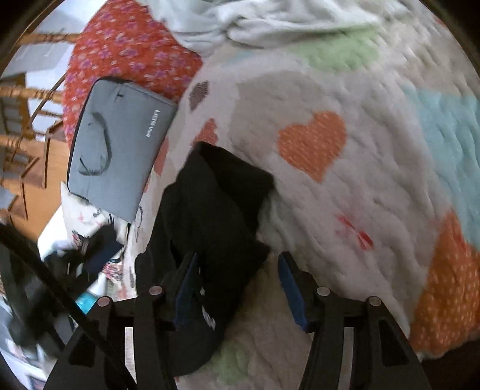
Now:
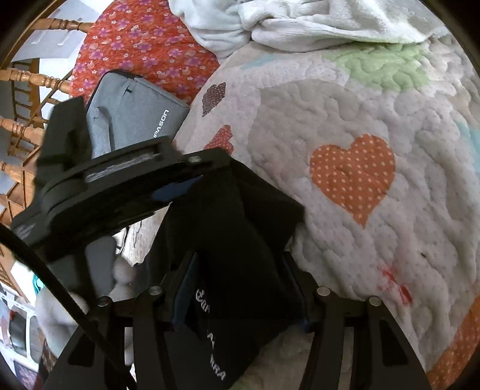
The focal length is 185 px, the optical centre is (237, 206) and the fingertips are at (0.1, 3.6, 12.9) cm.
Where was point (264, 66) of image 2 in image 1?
[240, 63]
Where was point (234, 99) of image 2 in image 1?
[216, 94]
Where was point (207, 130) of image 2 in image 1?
[195, 125]
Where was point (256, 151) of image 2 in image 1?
[235, 137]
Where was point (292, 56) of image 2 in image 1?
[262, 51]
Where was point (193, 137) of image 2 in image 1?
[183, 133]
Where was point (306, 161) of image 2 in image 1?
[274, 139]
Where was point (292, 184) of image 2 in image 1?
[264, 159]
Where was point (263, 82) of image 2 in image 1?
[239, 77]
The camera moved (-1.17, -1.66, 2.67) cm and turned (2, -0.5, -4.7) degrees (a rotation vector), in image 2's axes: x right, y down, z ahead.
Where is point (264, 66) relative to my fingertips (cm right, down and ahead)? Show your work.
Match in image 1: (240, 63)
Lens distortion: too large to triangulate
Depth ≈ 18.6 cm
Right of the camera ≈ 3.5 cm
Down from the camera ≈ -18.1 cm
From the fingertips = (right, down, depth) - fingertips = (3.5, -18.1, 18.6) - (0.1, 3.6, 12.9) = (3.4, -21.7, 5.7) cm
Would the fingertips close on that exact spot? no
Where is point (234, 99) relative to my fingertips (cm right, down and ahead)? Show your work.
Match in image 1: (216, 94)
Lens distortion: too large to triangulate
Depth ≈ 22.3 cm
Right of the camera ≈ -0.4 cm
Down from the camera ≈ -14.8 cm
From the fingertips = (right, down, depth) - fingertips = (-0.4, -14.8, 22.3) - (0.1, 3.6, 12.9) = (-0.5, -18.4, 9.4) cm
Would the fingertips close on that exact spot? no
